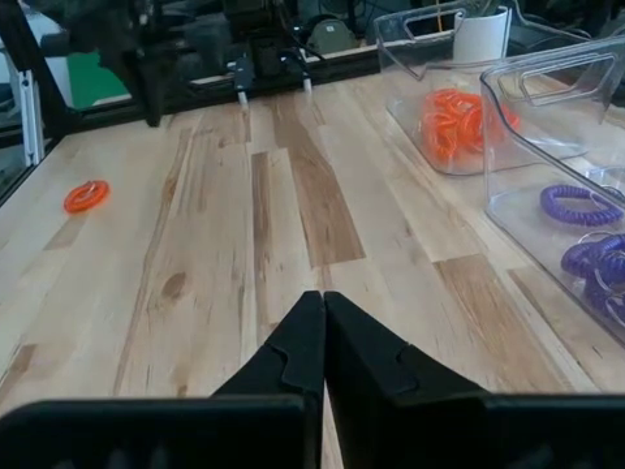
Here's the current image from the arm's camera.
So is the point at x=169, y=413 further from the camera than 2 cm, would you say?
yes
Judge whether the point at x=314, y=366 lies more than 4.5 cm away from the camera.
yes
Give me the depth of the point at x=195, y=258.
around 36.6 cm
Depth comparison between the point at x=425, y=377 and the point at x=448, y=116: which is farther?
the point at x=448, y=116
